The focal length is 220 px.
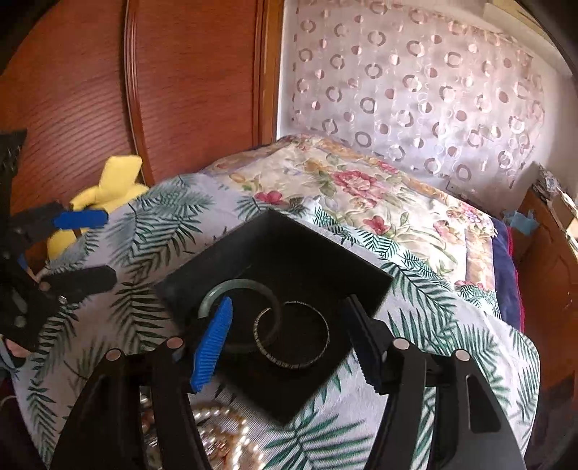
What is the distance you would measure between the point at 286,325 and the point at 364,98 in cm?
193.7

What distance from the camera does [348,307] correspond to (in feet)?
0.347

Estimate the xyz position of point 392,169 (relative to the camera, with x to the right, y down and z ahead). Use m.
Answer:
(0.587, -0.418, 1.108)

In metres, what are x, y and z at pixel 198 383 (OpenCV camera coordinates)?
(-0.032, 0.049, 0.063)

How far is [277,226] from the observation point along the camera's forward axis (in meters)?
0.197

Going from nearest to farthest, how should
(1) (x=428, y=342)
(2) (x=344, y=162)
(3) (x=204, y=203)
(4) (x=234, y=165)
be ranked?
(1) (x=428, y=342)
(3) (x=204, y=203)
(4) (x=234, y=165)
(2) (x=344, y=162)

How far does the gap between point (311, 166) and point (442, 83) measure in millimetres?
1341

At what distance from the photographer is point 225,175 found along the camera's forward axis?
81.4cm

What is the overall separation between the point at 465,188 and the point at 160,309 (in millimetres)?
2082

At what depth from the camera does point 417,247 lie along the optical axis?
66.4 cm

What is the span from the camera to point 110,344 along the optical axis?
14.4 cm

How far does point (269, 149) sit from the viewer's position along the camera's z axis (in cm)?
109.8

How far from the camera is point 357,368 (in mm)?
152

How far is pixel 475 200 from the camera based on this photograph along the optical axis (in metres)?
1.351

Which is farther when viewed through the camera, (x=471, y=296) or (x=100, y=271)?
(x=471, y=296)

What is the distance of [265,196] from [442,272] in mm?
673

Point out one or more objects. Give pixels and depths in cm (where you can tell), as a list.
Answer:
- black open box (289, 250): 19.7 cm
- pale green jade bangle (231, 286)
- dark patterned bangle (307, 358)
- palm-leaf cloth (426, 289): 20.7 cm

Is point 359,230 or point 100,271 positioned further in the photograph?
point 359,230
